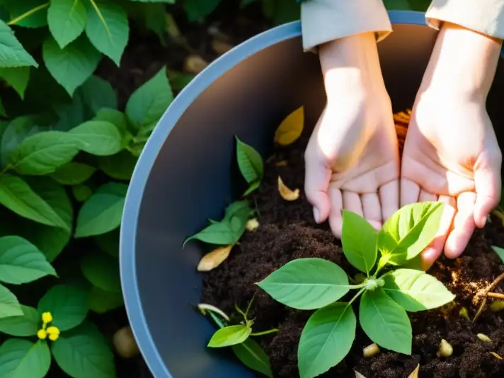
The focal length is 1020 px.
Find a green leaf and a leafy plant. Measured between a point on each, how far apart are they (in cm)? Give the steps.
Green leaf: at (306, 283), depth ≈ 87.7 cm
Leafy plant: at (370, 290), depth ≈ 90.0 cm
Gap across the image ≈ 5.5 cm
Depth gap = 90.0 - 87.7 = 2.3 cm
Total distance = sqrt(gap across the image^2 + depth gap^2) = sqrt(5.5^2 + 2.3^2) = 6.0 cm
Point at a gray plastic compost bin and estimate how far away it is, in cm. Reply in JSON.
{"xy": [207, 185], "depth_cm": 99.6}
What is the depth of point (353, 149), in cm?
97.9
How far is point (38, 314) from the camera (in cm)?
97.9
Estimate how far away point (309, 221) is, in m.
0.994
